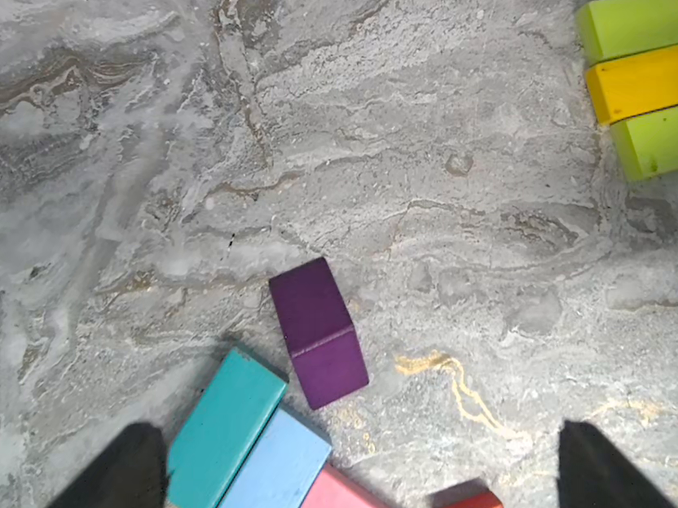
**distance from camera to the point at (235, 243)?
[A] 26.4cm [B] 37.9cm**
A

**What's the depth to the point at (68, 499)?
[A] 13.0cm [B] 8.5cm**
B

**Taking 19cm as the threshold, is the point at (541, 151) beyond it from the camera?
[A] No [B] Yes**
B

